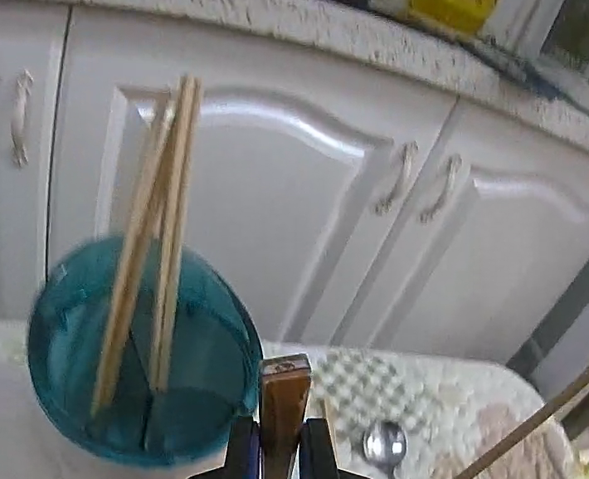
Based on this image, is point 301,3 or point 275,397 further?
point 301,3

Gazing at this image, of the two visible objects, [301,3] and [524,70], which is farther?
[524,70]

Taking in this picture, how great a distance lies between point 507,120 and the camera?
2.030ft

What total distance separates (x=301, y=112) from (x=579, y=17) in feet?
2.764

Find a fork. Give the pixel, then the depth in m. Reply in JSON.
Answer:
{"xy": [283, 427], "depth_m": 0.113}

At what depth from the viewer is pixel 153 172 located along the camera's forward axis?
0.259 metres

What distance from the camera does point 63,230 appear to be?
1.895 ft

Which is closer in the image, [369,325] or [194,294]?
[194,294]

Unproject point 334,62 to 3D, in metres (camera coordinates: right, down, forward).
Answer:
(0.043, -0.190, 0.525)

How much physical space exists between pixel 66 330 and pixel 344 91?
16.07 inches

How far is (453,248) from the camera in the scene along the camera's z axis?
0.748 meters

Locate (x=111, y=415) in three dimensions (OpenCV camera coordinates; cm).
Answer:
(-9.4, 8.8, 23.9)

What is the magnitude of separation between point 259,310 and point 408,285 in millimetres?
235

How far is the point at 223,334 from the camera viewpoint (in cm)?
28.0

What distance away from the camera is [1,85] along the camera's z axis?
447 mm

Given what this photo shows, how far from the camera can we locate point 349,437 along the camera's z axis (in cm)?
38.4

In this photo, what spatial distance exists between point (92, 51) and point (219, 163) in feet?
0.634

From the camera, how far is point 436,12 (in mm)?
957
